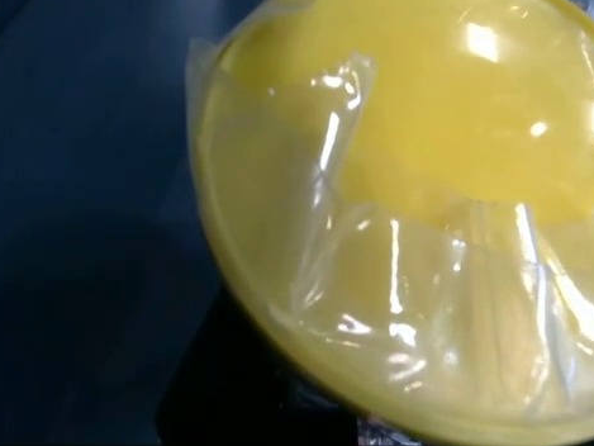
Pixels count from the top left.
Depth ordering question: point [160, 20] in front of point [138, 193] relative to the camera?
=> Nope
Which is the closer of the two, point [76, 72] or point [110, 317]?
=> point [110, 317]
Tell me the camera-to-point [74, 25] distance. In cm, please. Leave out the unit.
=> 32.2
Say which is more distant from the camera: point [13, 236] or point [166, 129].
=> point [166, 129]
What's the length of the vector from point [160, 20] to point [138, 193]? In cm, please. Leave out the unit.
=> 15.4
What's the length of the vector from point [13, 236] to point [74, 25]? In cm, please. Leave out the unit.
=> 17.1
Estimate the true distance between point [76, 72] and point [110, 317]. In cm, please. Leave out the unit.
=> 17.7
